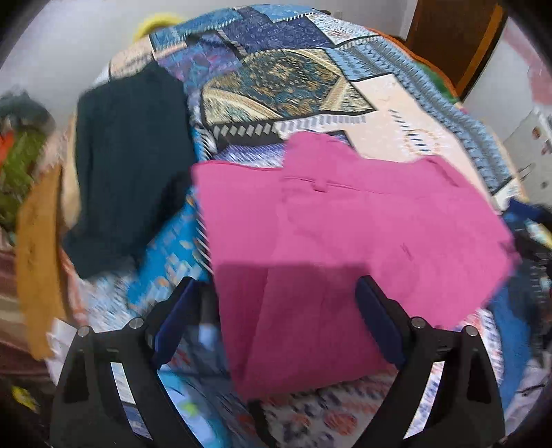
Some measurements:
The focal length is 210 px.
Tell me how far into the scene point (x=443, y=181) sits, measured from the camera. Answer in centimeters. 17 cm
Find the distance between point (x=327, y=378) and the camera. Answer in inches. 4 in
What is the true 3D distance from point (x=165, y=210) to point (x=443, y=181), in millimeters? 288 mm
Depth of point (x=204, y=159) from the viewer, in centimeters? 20 cm
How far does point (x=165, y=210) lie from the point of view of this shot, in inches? 8 in
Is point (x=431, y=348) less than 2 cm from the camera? No
